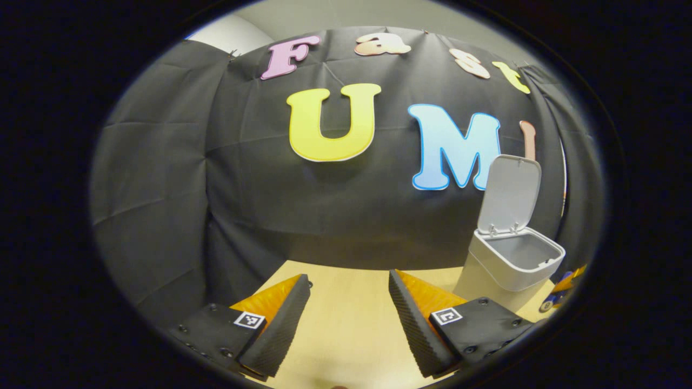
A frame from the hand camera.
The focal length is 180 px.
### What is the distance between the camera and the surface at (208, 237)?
62.8 cm

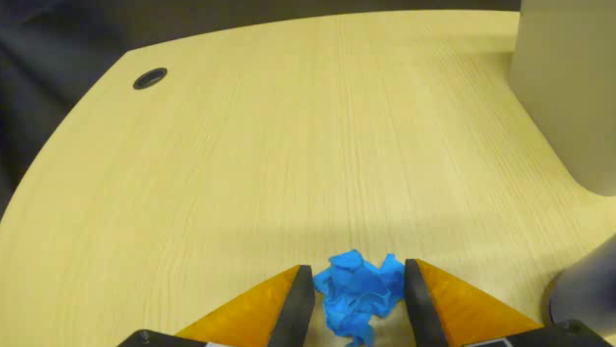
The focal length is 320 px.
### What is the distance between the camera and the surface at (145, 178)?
26.7 cm

